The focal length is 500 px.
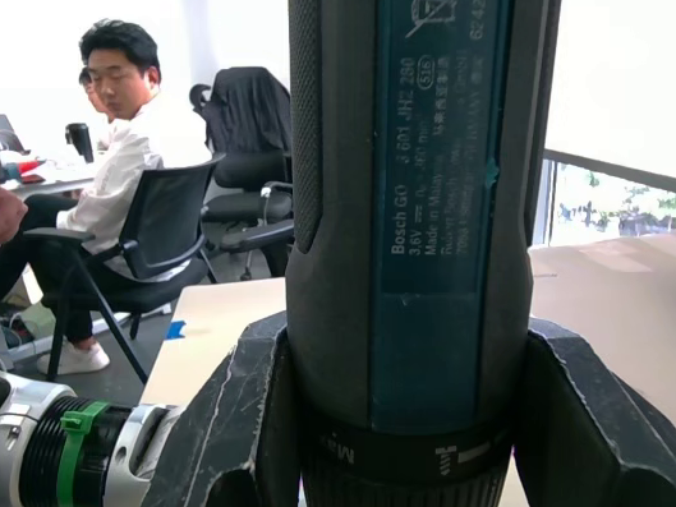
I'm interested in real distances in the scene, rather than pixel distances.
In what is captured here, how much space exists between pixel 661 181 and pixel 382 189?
111.5 cm

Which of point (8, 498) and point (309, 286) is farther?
point (8, 498)

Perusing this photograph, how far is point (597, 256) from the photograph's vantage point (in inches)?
26.52

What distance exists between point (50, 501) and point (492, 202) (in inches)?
10.51

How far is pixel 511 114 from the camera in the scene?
0.196 ft

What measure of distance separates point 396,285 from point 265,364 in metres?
0.021

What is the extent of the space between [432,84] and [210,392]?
0.155ft

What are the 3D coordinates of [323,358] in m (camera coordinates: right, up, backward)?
(-0.002, -0.015, -0.070)

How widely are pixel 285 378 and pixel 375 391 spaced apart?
1.3cm

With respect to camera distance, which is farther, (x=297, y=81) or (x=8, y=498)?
(x=8, y=498)

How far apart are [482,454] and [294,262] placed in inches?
1.57

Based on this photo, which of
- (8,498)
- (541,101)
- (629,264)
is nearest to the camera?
(541,101)

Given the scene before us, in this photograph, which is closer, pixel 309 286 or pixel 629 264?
pixel 309 286

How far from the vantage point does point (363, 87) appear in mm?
60

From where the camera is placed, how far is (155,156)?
5.072 feet

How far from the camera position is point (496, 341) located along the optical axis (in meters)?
0.068

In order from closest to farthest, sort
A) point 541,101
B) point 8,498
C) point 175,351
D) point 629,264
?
point 541,101 → point 8,498 → point 175,351 → point 629,264

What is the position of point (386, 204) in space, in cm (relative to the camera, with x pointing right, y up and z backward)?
(0.6, 0.6, -6.1)

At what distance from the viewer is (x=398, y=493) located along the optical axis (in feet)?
0.238

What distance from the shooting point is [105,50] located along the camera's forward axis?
153.1cm

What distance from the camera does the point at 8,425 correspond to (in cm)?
24.5

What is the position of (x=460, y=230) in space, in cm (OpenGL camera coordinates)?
(1.5, 0.3, -6.2)

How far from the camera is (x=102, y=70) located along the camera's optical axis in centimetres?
154.8
